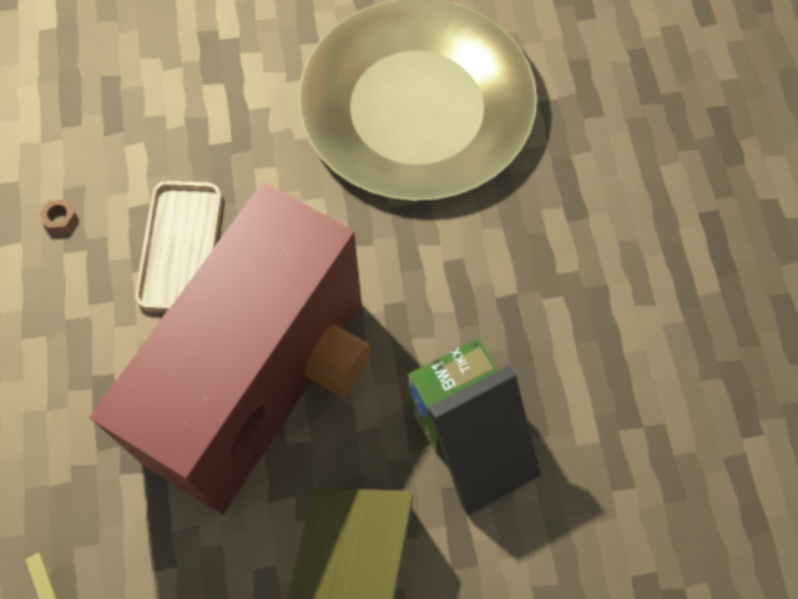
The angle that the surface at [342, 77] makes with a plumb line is 68 deg.
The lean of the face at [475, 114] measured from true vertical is 90 deg.
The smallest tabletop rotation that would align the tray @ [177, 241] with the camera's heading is 4 deg.
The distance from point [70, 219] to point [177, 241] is 9 centimetres.
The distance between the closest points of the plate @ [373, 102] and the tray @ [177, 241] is 9 centimetres.
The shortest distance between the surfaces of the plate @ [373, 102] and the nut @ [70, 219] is 21 centimetres.
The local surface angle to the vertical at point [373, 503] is 50 deg.
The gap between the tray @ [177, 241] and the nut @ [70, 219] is 6 centimetres.
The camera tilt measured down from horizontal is 68 deg.
